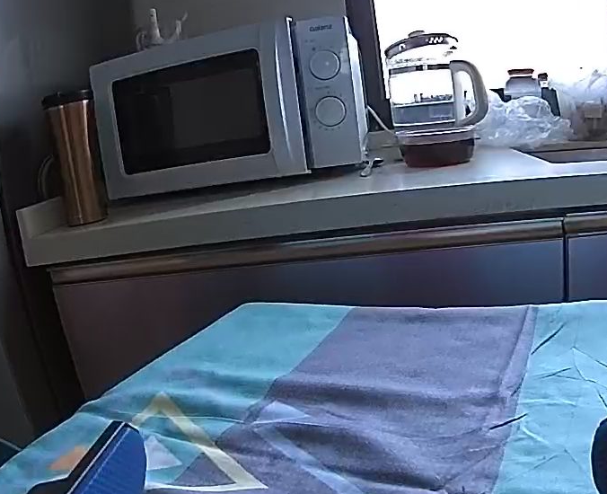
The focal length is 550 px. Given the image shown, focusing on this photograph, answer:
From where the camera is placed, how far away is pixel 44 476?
0.987 ft

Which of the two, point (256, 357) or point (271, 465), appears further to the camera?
point (256, 357)

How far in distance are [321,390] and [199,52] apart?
0.644 m

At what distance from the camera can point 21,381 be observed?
721mm

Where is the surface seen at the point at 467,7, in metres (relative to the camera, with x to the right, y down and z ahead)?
(0.386, -0.592, 1.219)

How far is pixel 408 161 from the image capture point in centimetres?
89.6

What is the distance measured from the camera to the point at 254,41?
801 mm

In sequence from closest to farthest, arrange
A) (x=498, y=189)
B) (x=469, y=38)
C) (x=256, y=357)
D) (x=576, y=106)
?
1. (x=256, y=357)
2. (x=498, y=189)
3. (x=576, y=106)
4. (x=469, y=38)

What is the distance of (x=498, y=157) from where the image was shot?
0.875 metres

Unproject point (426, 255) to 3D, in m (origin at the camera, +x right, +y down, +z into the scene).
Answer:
(0.150, 0.010, 0.667)

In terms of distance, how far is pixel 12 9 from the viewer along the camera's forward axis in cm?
74.5

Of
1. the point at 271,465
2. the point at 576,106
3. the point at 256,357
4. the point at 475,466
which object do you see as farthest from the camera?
the point at 576,106

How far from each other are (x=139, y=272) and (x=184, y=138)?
0.261 m

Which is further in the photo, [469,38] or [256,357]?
[469,38]

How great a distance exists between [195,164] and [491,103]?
1.985 ft

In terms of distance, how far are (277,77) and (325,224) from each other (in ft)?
0.861

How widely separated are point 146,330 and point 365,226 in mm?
340

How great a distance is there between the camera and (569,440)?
265 mm

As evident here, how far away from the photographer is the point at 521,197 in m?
0.636

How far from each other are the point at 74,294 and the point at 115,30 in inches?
25.61

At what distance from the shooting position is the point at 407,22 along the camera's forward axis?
1.255 m

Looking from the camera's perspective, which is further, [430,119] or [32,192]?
[430,119]

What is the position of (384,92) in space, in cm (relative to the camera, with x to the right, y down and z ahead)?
(17.3, -34.1, 116.8)
